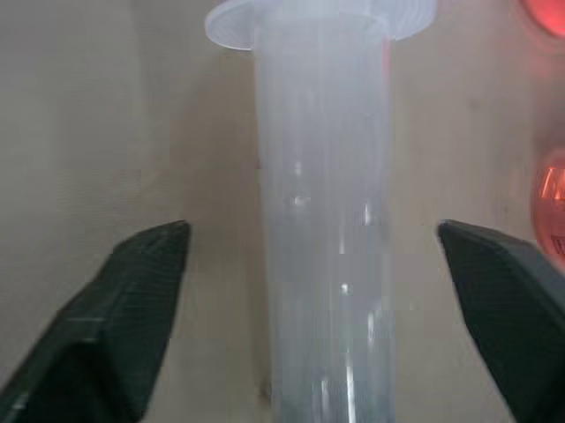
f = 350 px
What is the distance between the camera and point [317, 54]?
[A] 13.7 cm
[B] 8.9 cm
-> B
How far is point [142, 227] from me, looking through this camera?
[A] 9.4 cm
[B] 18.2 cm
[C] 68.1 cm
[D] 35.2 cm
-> A
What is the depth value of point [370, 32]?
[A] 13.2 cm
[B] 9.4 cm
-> B
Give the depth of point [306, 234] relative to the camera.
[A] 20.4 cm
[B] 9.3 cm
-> B
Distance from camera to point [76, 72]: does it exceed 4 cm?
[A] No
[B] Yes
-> B
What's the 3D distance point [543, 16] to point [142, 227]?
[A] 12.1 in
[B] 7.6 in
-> B
